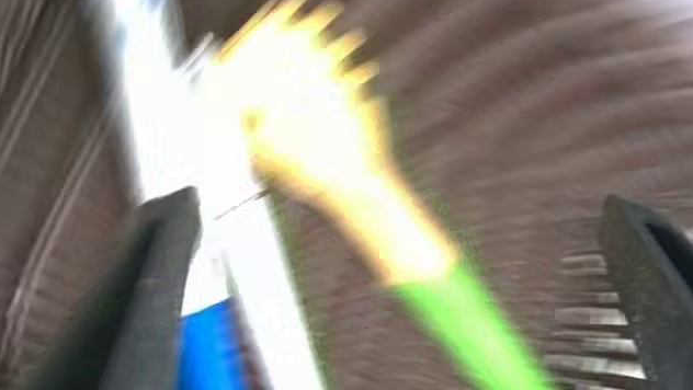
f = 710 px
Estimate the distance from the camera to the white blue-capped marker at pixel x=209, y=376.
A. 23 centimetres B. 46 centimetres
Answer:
A
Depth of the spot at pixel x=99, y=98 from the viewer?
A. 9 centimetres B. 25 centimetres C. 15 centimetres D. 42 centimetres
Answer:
B
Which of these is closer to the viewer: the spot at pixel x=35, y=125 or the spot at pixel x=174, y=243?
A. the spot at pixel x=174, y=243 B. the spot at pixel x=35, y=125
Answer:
A
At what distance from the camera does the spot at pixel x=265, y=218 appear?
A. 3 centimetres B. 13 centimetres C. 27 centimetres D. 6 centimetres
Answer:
C
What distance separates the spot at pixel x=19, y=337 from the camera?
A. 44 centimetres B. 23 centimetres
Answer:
B
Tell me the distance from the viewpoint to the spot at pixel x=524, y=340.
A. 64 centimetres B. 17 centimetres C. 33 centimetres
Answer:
C
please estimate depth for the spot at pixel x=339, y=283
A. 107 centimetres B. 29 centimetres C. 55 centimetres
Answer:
B
